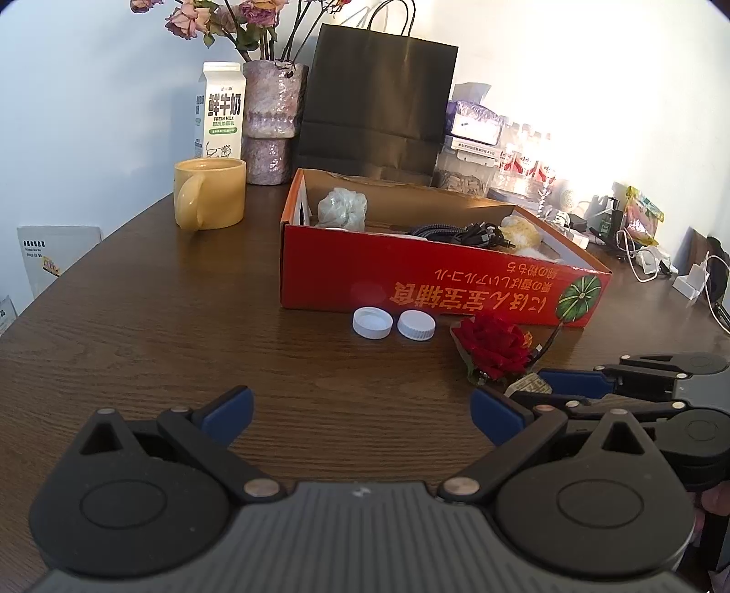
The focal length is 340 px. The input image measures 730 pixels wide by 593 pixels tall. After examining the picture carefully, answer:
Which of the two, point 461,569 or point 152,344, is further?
point 152,344

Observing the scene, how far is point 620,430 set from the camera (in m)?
0.073

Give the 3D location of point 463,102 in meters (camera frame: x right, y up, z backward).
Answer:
(0.178, 0.357, -0.507)

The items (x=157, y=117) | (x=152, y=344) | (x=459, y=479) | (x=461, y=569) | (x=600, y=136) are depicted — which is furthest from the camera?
(x=600, y=136)

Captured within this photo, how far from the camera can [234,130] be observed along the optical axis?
501 millimetres

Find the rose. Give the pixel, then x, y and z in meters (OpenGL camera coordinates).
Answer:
[493,347], at (0.090, -0.029, -0.221)

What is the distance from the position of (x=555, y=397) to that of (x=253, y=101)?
0.606 metres

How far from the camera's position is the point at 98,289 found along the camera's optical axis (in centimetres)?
24.3

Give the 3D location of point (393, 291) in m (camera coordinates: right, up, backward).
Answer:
(0.024, 0.010, -0.267)

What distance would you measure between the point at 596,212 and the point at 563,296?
2.265ft

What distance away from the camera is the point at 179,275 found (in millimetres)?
286

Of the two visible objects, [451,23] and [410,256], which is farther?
[451,23]

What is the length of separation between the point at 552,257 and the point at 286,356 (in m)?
0.347

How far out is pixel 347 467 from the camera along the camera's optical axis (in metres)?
0.160

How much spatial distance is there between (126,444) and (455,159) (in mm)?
643

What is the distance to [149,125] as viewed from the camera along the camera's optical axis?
59.4 centimetres

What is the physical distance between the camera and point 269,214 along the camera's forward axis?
18.17 inches

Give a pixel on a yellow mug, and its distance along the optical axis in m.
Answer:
(210, 194), 0.356 m

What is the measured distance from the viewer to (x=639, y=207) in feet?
2.349
